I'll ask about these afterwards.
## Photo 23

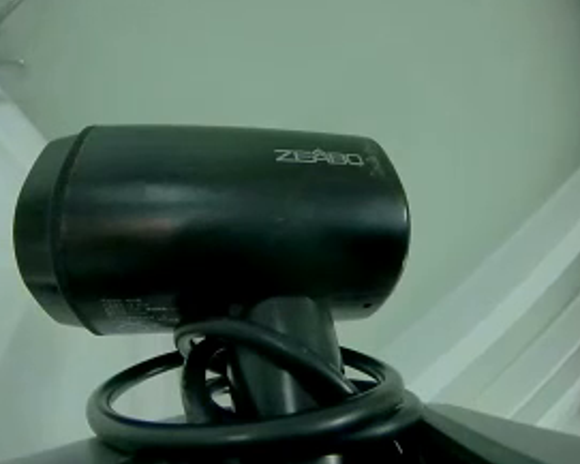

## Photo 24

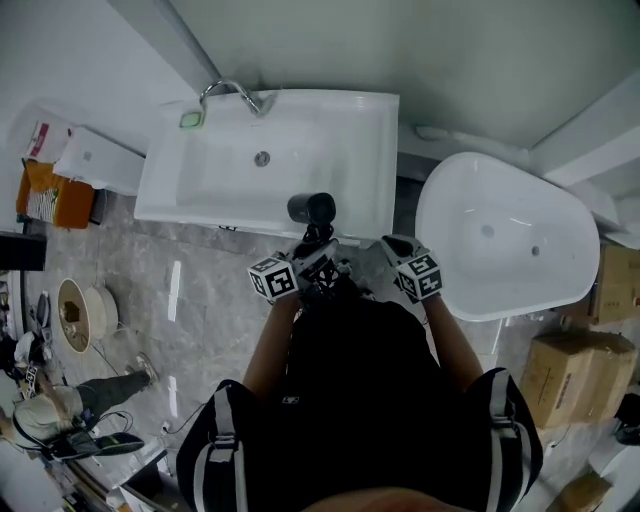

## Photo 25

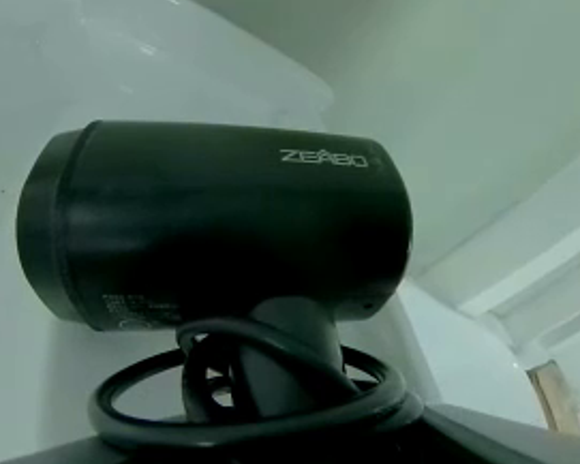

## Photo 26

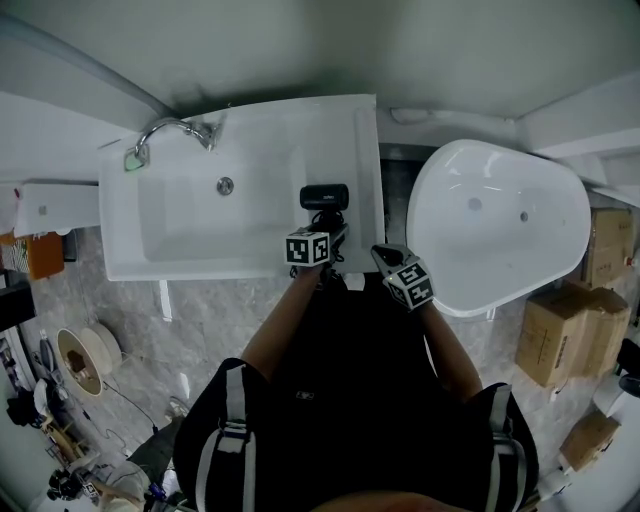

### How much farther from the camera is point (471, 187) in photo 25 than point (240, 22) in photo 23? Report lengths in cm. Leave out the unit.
18.0

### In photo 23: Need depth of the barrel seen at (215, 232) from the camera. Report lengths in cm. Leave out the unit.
9.8

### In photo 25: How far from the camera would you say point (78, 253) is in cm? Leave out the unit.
9.6

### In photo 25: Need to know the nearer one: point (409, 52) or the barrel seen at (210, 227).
barrel seen at (210, 227)

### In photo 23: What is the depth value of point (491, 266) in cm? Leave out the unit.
106.8

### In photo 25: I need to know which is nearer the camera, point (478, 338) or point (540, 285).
point (478, 338)

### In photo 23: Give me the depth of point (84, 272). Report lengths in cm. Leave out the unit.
9.7

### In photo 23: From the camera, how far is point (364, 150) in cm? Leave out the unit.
11.3

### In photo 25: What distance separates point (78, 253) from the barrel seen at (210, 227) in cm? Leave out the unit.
4.5

